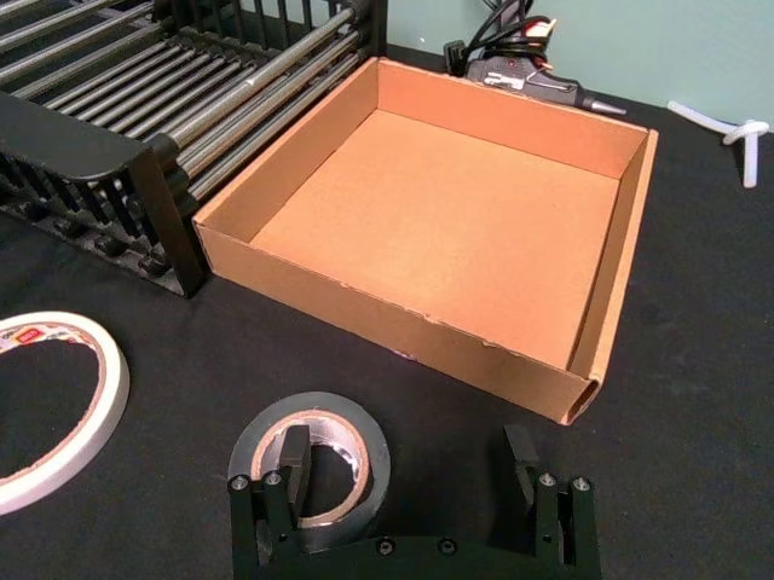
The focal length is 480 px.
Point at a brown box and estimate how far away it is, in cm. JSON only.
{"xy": [399, 326], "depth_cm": 21.6}
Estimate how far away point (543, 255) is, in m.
0.277
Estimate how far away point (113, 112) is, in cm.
34.0
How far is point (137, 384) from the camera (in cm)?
22.0
